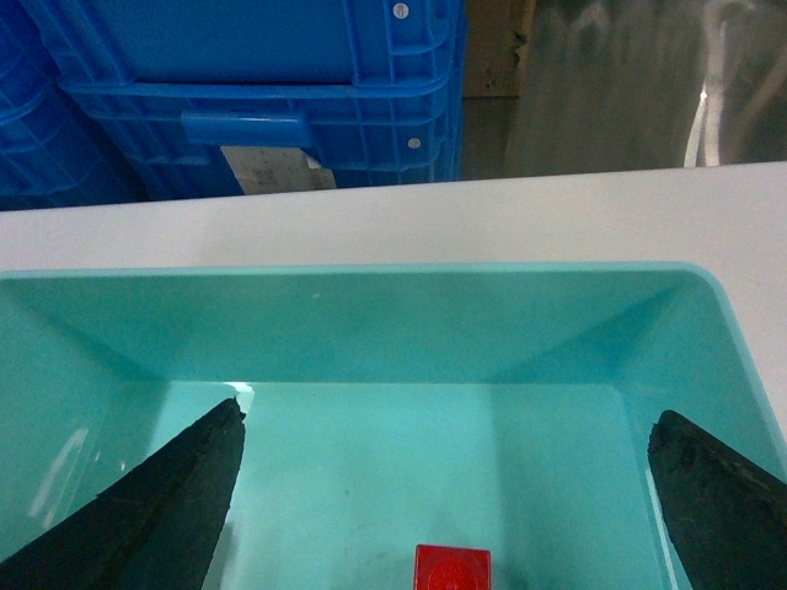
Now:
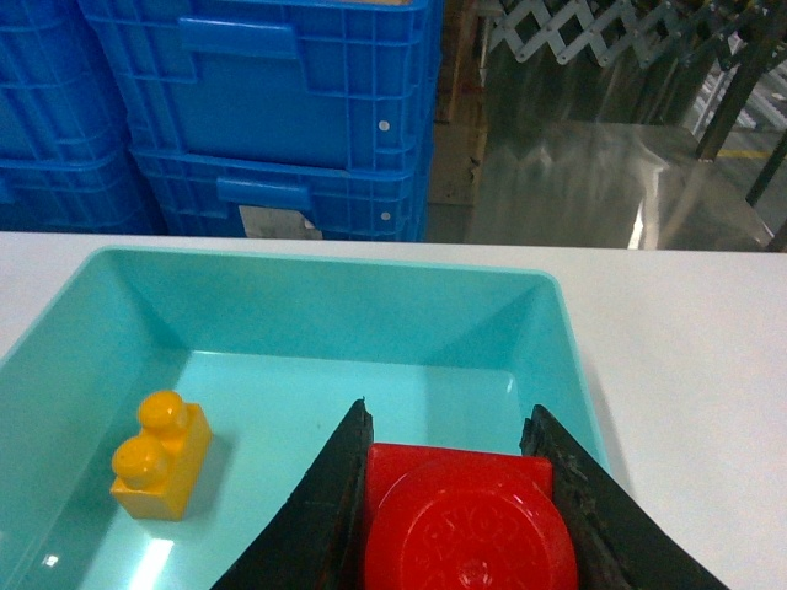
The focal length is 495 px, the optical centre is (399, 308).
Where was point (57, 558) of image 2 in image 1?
out of view
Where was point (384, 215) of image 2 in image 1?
[412, 142]
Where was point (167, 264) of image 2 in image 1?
[98, 292]
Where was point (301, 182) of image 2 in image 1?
[295, 109]
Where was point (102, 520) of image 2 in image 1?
out of view
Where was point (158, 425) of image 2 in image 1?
hidden
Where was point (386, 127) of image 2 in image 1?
[405, 12]
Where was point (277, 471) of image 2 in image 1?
[300, 569]
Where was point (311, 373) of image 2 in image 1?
[335, 404]
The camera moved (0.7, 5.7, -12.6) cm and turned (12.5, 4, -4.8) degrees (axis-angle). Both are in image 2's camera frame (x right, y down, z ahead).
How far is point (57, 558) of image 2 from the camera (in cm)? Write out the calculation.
Same point in image 1: out of view, so can't triangulate
Depth ~ 27.9 cm
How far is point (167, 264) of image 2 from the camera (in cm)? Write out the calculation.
Same point in image 1: (98, 292)
Lens distortion: small
Corrected for the turn = (98, 292) rotated by (-12.5, -4, 4.8) degrees = (42, 374)
Shift in x = 42 - 167 = -125 px
Pixels from centre = 42 - 399 = -357 px
Depth = (focal length * move right - pixels from centre * move ahead) / shift = (495 * 0.7 - (-357) * (-12.6)) / (-125) = (346.5 - 4498.2) / (-125) = -4151.7 / (-125) = 33.2 cm
